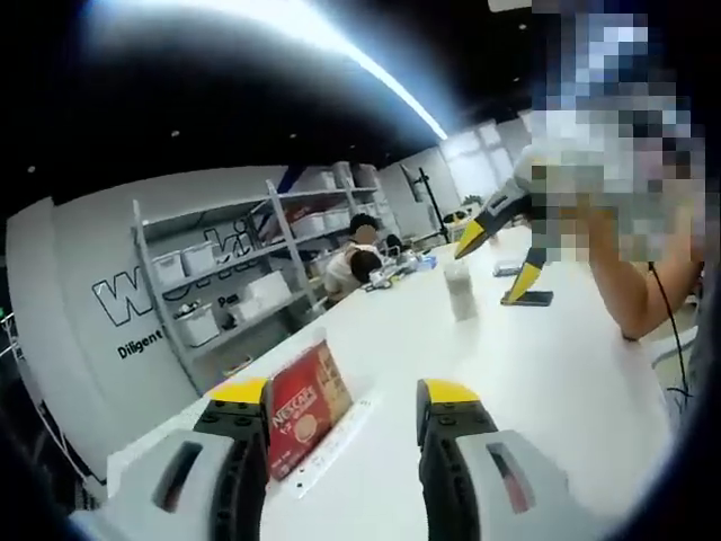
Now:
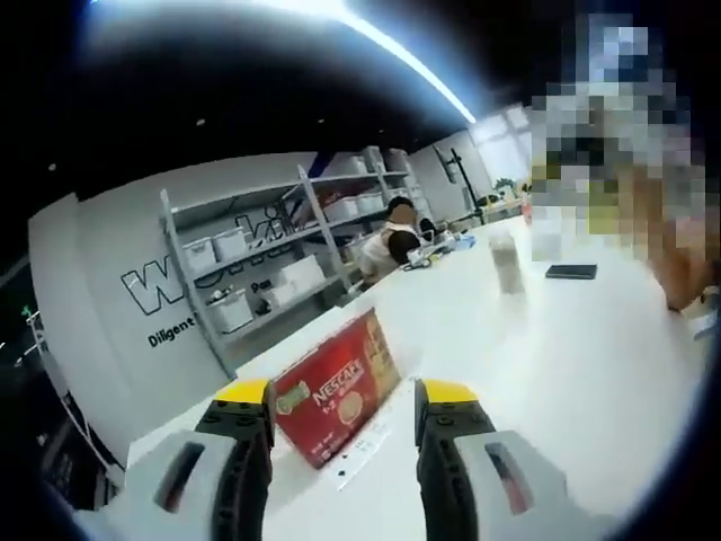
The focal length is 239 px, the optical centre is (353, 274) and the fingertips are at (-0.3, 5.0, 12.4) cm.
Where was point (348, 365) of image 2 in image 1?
[302, 391]
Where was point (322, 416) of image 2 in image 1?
[280, 435]
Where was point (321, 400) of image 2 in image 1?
[278, 422]
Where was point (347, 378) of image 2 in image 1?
[301, 402]
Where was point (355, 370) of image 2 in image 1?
[309, 395]
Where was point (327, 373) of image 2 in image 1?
[284, 397]
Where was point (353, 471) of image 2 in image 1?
[309, 484]
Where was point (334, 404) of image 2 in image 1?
[290, 425]
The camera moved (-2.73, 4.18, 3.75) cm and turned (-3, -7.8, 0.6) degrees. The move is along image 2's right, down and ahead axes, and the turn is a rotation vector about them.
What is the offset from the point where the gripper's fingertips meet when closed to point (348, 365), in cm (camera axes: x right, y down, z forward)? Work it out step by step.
Same point in image 1: (302, 391)
Lens distortion: too large to triangulate
Depth by eye ≈ 34.4 cm
Right of the camera ≈ -0.7 cm
Down from the camera ≈ 13.9 cm
Offset = (right, down, depth) − fingertips = (-0.7, 13.9, 34.4) − (-0.3, 5.0, 12.4) = (-0.4, 8.9, 22.0) cm
Between the fingers? no
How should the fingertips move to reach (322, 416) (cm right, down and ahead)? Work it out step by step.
Same point in image 1: (280, 435)
Lens distortion: too large to triangulate
Depth by eye ≈ 29.3 cm
Right of the camera ≈ -4.3 cm
Down from the camera ≈ 20.1 cm
Offset = (right, down, depth) − fingertips = (-4.3, 20.1, 29.3) − (-0.3, 5.0, 12.4) = (-4.0, 15.1, 16.9) cm
Between the fingers? no
